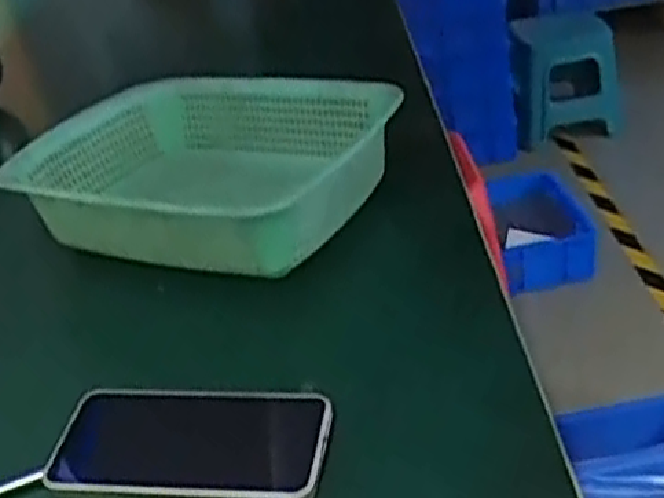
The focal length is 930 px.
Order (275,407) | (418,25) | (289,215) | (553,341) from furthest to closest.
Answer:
(418,25)
(553,341)
(289,215)
(275,407)

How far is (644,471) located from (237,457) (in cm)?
69.7

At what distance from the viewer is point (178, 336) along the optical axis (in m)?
0.718

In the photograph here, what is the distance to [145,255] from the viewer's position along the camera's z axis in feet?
2.278

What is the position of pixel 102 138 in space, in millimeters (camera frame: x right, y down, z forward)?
(-190, -92, 780)

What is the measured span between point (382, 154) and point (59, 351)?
30.8 cm

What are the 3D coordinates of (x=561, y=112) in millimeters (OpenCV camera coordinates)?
(434, -259, 1752)

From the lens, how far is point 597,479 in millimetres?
1092

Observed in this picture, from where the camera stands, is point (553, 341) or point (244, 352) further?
point (553, 341)

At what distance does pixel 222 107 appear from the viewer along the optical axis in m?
0.785

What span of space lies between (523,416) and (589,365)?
1.102m

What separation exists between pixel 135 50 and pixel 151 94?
97.6 cm

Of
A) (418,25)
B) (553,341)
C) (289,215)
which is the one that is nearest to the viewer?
(289,215)

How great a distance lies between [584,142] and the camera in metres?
1.882

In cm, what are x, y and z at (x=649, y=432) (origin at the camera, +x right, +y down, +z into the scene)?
(44.1, 25.5, 128.1)

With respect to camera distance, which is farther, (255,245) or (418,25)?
(418,25)

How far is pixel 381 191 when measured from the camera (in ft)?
2.448

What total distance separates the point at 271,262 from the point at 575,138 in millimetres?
1348

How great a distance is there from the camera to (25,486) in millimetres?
517

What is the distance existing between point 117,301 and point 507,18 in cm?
118.7

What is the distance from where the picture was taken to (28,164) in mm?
730

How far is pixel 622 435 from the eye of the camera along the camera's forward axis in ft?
4.269

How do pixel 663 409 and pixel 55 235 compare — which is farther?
pixel 663 409
